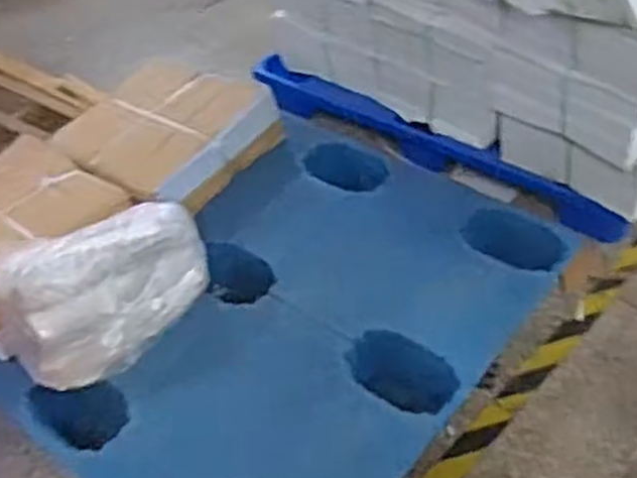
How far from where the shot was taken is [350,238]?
1814 millimetres

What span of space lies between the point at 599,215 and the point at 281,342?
2.656 ft

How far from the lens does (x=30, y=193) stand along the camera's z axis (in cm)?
188.4

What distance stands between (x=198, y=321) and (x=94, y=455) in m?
0.325

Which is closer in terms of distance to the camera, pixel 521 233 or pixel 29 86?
pixel 521 233

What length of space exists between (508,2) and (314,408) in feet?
3.036

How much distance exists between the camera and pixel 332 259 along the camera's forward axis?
5.801 feet

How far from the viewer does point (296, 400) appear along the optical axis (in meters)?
1.584

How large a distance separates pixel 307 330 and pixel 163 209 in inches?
16.01

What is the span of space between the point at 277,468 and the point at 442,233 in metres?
0.617

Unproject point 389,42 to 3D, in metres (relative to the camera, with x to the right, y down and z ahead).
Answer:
(0.184, -0.507, 2.012)

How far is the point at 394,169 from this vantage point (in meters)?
2.013

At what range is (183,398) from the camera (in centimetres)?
161.9

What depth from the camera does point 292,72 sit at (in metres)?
2.397

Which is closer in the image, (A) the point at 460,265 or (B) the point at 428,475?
(B) the point at 428,475

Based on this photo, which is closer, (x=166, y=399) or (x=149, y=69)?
(x=166, y=399)

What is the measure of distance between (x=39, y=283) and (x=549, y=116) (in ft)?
3.735

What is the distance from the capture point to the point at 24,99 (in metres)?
2.682

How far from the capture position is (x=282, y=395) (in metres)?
1.592

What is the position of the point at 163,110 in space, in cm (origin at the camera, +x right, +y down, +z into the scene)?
(-41.7, -34.9, 216.1)

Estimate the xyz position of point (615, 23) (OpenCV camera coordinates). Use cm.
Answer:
(56.9, -41.3, 146.2)

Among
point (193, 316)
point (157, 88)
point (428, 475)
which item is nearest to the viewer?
point (428, 475)

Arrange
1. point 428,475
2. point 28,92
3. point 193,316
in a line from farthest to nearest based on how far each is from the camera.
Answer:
point 28,92, point 193,316, point 428,475
